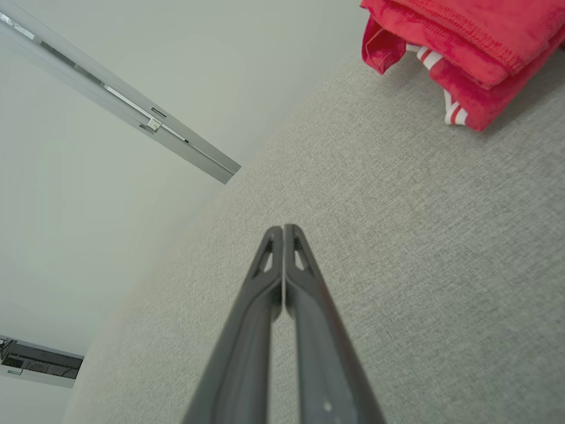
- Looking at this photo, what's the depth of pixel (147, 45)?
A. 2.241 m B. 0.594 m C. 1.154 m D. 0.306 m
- B
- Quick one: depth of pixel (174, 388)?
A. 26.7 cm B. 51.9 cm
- A
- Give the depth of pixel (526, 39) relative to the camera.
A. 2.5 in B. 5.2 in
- B
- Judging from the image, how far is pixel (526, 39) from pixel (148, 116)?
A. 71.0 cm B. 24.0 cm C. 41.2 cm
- A
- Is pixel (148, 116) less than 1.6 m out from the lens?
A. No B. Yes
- B
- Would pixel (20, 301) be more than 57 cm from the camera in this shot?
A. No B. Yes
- B
